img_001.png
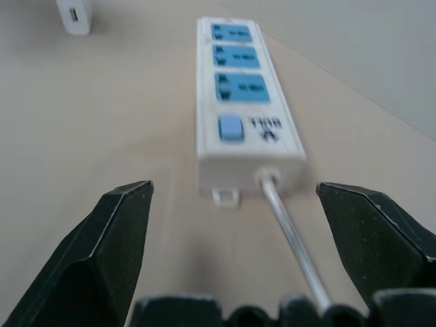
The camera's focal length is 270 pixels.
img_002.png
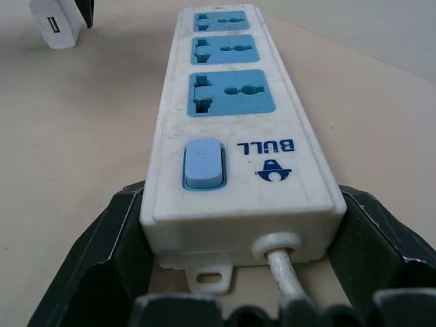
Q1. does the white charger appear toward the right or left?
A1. left

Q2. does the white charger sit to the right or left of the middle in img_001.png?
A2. left

